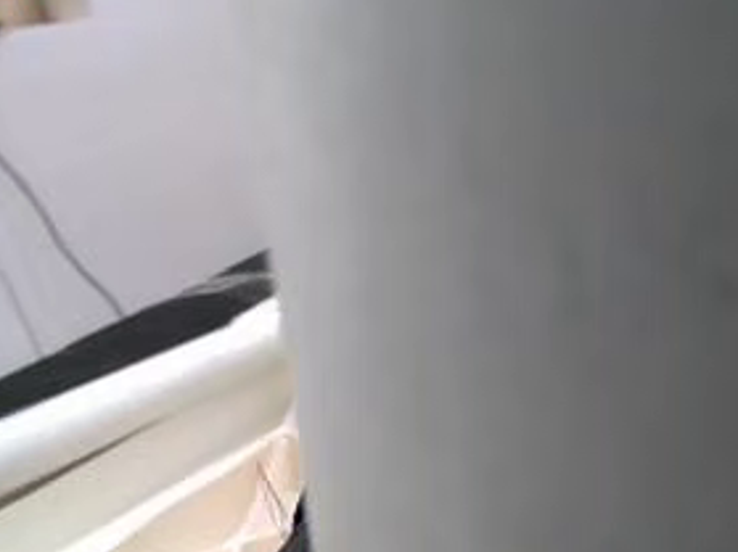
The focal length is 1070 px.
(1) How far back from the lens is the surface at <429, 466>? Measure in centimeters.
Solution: 5.3 cm
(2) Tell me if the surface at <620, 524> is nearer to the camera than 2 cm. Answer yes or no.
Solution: no
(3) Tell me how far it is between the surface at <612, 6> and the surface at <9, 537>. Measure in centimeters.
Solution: 50.8 cm
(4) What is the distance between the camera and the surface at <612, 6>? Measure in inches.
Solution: 1.6 in
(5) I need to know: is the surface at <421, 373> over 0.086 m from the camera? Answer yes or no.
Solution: no
